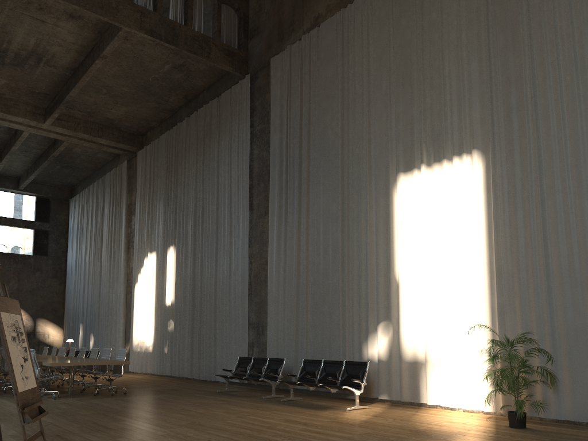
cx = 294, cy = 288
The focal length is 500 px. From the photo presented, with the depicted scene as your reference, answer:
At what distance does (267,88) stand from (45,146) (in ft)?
40.2

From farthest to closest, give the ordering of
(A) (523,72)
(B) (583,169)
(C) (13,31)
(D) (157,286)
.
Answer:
(D) (157,286)
(C) (13,31)
(A) (523,72)
(B) (583,169)

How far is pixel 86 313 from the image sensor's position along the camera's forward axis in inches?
916

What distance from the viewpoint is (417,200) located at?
9.46m

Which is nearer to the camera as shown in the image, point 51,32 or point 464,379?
point 464,379

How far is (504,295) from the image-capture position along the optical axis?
26.4ft

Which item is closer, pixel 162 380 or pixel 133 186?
pixel 162 380

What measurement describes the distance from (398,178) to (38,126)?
14286 millimetres

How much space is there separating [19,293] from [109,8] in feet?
58.2

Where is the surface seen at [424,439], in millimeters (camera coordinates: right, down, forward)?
(1580, 1824, 6102)

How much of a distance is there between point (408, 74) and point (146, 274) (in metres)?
12.2

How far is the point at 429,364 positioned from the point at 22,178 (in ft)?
76.7

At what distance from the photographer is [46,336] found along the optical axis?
2601 cm

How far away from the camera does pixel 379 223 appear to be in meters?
10.1

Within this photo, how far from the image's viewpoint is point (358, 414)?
8199 millimetres

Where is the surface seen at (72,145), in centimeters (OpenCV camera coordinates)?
(-929, -599, 2113)

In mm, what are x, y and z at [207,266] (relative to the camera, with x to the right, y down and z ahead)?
(-2624, -681, 15221)

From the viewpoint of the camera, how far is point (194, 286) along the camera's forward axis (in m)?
15.8

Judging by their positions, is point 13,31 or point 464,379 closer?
point 464,379

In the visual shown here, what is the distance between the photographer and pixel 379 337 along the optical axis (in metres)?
9.85

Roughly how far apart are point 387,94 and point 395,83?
25 cm

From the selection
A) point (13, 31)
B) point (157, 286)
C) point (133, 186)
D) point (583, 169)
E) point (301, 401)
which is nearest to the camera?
point (583, 169)

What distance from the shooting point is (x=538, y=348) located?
276 inches
